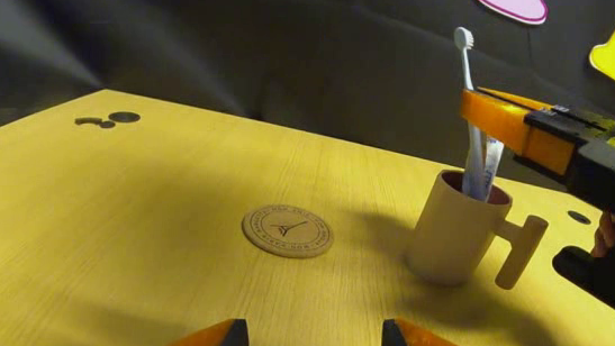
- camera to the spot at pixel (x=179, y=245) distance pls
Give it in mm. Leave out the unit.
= 307
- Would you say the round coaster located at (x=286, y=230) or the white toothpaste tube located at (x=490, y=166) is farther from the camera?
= round coaster
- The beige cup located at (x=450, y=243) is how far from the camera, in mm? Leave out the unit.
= 316
